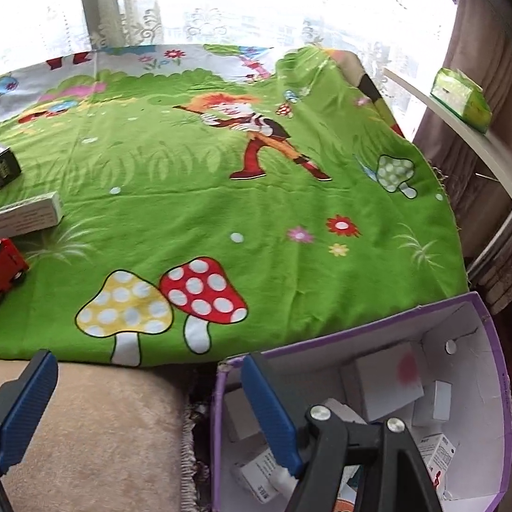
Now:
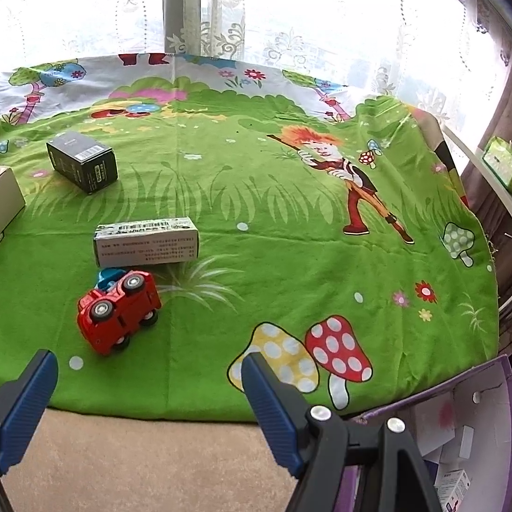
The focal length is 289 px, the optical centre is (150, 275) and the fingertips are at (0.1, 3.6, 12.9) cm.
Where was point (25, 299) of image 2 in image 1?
out of view
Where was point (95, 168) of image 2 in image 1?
out of view
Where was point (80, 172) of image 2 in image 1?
out of view
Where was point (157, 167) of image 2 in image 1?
[56, 156]
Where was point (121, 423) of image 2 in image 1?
out of view
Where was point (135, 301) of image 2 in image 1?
out of view
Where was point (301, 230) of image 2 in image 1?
[177, 184]
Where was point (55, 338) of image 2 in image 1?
out of view
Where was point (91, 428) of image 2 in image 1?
out of view
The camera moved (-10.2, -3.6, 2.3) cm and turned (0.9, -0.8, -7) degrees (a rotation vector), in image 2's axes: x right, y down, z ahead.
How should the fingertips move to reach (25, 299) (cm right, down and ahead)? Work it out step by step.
Same point in image 1: out of view, so can't triangulate
Estimated depth: about 21.0 cm
Right of the camera: about -9.7 cm
Down from the camera: about 1.9 cm
From the fingertips = (right, down, depth) - fingertips = (-9.7, 1.9, 21.0) - (0.1, 3.6, 12.9) = (-9.8, -1.7, 8.1) cm
Would closing now pinch that exact spot? no
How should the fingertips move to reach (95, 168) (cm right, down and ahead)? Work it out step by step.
Same point in image 1: out of view, so can't triangulate
Estimated depth: about 26.4 cm
Right of the camera: about -5.4 cm
Down from the camera: about -10.4 cm
From the fingertips = (right, down, depth) - fingertips = (-5.4, -10.4, 26.4) - (0.1, 3.6, 12.9) = (-5.5, -14.0, 13.5) cm
Would closing now pinch that exact spot? no
